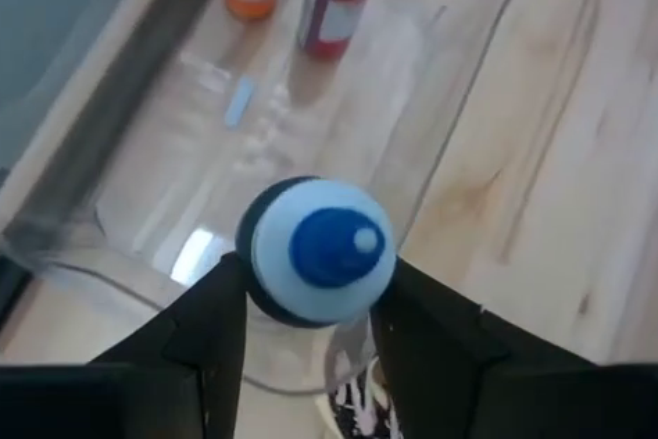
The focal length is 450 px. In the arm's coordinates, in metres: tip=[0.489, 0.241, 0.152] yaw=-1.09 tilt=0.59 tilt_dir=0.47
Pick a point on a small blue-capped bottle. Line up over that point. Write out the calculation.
Small blue-capped bottle: pixel (315, 239)
Going straight down, the gripper lands at: (312, 272)
Error right in the picture ≈ -0.003 m
Error up in the picture ≈ 0.004 m
Picture right, in the arm's axes = (cos(yaw), sin(yaw)) = (cos(-1.09), sin(-1.09)) = (0.462, -0.887)
Picture up, in the arm's axes = (-sin(yaw), cos(yaw)) = (0.887, 0.462)
Move = error right × picture right + error up × picture up = -0.003 × (0.462, -0.887) + 0.004 × (0.887, 0.462) = (0.002, 0.005) m
Target = tip + move = (0.489, 0.241) + (0.002, 0.005) = (0.491, 0.246) m
Length of the move = √(0.002² + 0.005²) = 0.005 m
Lined up before the move (within 0.02 m)? 0.005 < 0.02, so yes
